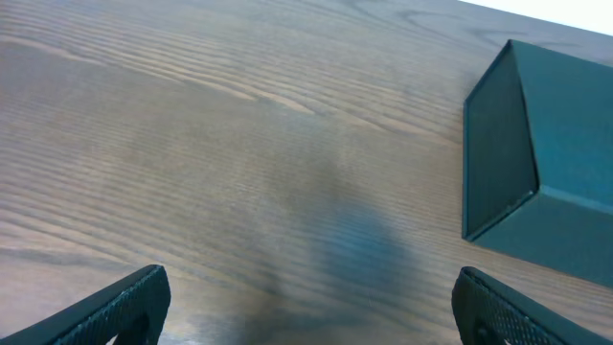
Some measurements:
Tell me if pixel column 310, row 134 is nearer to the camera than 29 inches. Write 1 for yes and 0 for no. 1
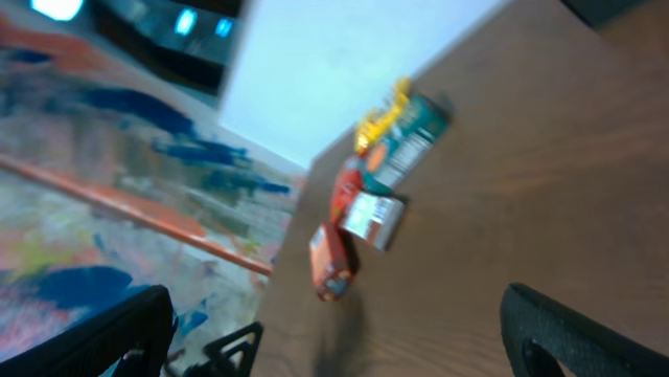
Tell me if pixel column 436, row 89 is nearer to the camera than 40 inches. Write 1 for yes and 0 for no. 1
